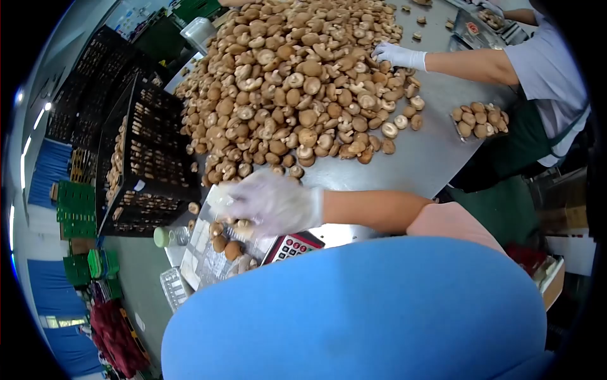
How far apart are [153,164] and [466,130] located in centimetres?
87.8

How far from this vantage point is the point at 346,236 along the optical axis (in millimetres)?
495

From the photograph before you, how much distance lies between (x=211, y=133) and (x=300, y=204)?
415 mm

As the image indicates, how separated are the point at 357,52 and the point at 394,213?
0.410 meters

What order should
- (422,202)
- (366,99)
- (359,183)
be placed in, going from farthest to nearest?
(359,183) → (366,99) → (422,202)

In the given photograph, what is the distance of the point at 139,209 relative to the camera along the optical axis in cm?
45.1

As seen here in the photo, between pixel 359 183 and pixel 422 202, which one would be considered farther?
pixel 359 183

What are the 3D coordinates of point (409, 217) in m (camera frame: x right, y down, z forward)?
(0.176, 0.041, 0.292)

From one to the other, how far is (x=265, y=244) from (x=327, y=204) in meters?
0.169

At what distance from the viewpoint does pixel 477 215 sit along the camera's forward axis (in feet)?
1.779

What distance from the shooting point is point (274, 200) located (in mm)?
281

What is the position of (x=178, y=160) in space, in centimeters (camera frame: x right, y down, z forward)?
(-44.4, -11.4, 57.1)

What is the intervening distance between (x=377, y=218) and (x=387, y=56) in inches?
17.78

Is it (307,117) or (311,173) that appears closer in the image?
(307,117)

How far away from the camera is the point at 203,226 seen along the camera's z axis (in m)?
0.438

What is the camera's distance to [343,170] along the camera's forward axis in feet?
1.549

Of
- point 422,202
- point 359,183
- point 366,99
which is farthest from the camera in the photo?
point 359,183

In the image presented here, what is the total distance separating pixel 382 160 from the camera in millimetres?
448

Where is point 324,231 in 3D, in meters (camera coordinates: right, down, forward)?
(0.054, 0.104, 0.514)

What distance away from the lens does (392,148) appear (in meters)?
0.425

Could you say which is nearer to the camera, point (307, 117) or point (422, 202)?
point (422, 202)

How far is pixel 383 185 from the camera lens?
0.443 m

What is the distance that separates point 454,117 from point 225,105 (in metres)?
0.619
